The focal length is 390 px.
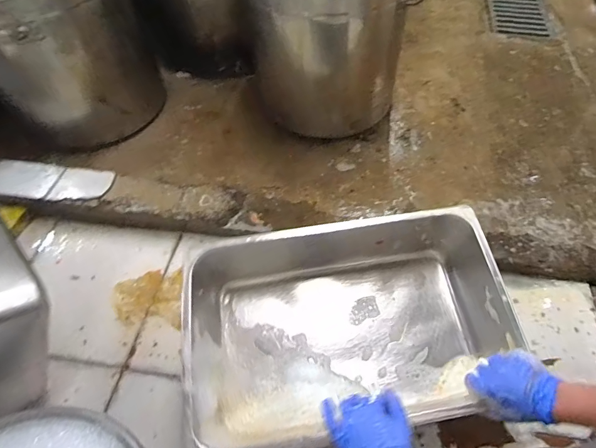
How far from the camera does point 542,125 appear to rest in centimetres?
100.3

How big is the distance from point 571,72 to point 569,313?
32.05 inches

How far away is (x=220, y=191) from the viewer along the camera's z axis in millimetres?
910

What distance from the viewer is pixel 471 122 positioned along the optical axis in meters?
1.03

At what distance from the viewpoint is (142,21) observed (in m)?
1.00

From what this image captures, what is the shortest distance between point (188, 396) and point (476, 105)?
3.316ft

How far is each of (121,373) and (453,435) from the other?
0.60 meters

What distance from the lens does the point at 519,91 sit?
1096mm

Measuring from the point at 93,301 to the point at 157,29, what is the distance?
75.4cm

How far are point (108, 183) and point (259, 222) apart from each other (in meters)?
0.37

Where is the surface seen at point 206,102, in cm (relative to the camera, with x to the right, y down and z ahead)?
(-26.4, -35.7, 113.5)

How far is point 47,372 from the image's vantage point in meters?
0.74

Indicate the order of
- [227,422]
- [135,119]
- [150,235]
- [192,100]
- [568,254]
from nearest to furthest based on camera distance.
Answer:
[227,422] → [568,254] → [150,235] → [135,119] → [192,100]

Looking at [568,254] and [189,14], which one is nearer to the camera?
[568,254]

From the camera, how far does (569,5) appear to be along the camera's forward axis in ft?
4.65

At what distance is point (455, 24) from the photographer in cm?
132.0

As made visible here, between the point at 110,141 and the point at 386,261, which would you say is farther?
the point at 110,141

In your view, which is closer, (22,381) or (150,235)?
(22,381)

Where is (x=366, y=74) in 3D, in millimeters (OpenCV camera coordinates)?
(168, -366, 913)

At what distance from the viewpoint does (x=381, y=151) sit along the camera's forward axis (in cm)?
98.6

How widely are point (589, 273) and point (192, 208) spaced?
2.835ft

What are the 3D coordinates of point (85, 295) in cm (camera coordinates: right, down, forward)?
(-43.9, 14.4, 86.1)

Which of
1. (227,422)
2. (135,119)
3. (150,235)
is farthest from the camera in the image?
(135,119)
